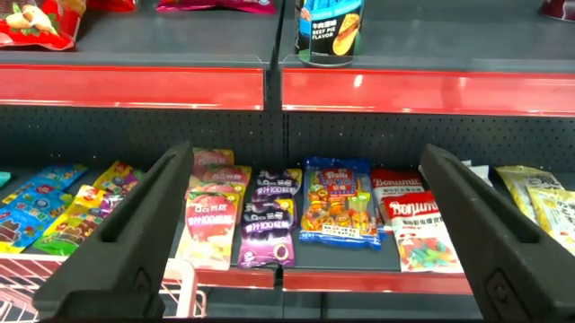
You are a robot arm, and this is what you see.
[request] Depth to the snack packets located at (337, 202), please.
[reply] It's 63.8 cm away.
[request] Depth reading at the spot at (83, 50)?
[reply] Estimated at 30.8 cm.
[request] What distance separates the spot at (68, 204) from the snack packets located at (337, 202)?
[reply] roughly 63.9 cm
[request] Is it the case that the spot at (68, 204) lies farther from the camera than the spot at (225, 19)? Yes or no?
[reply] Yes.
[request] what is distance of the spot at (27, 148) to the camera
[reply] Looks like 74.9 cm.
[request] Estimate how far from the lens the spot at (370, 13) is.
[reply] The depth is 39.7 cm.
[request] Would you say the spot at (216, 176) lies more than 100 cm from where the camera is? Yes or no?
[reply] No.
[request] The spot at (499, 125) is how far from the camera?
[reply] 67.2 cm, roughly.
